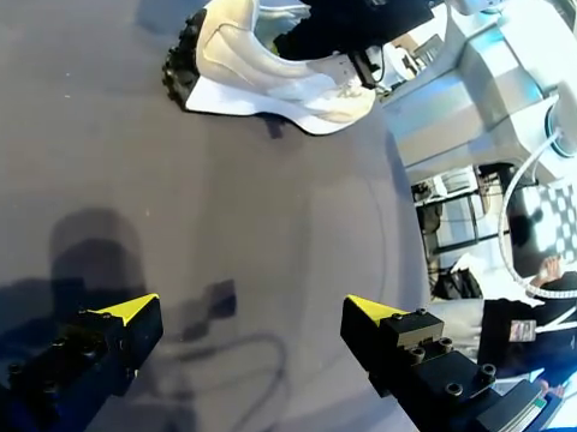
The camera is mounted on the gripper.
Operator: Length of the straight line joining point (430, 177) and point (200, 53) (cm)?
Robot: about 87.2 centimeters
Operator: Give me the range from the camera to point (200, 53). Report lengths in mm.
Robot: about 157 millimeters
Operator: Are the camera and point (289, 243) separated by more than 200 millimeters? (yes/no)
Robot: yes
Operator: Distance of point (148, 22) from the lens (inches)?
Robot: about 7.6 inches
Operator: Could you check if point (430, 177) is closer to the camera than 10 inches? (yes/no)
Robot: no
